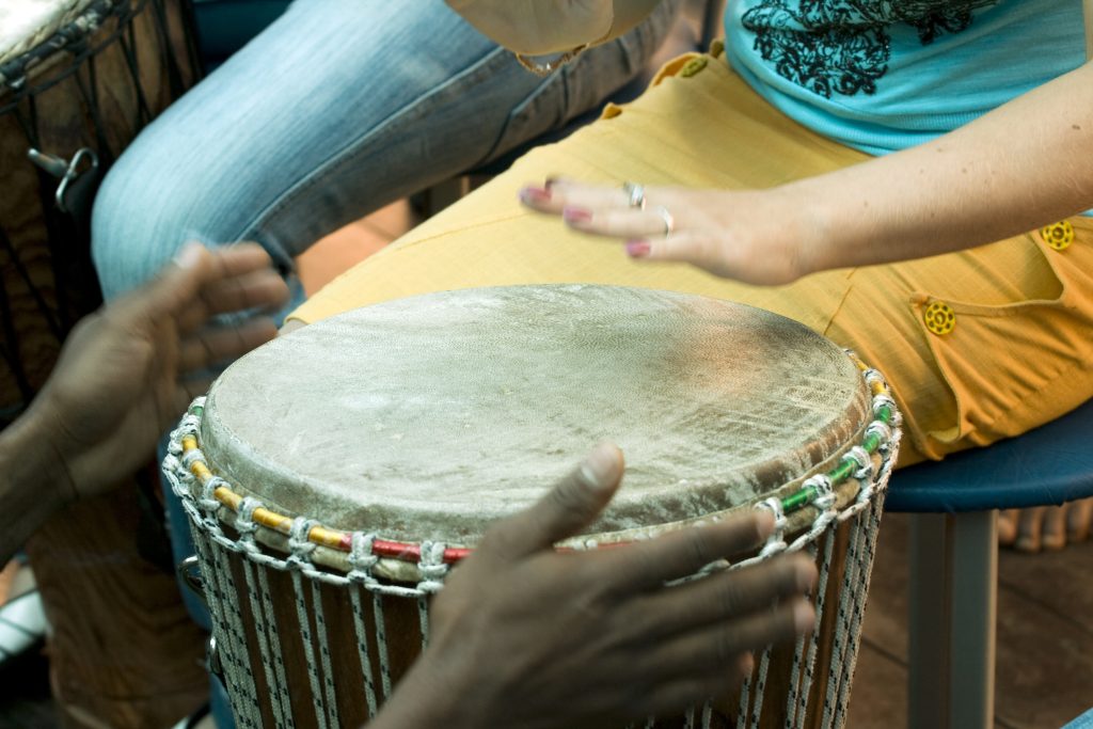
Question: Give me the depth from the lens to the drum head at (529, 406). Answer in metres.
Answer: about 1.046 m

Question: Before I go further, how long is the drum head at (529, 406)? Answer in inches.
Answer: about 13.4 in

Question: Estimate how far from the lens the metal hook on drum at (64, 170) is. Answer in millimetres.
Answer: about 1473 mm

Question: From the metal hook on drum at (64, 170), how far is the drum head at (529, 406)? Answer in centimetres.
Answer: about 56.6 cm

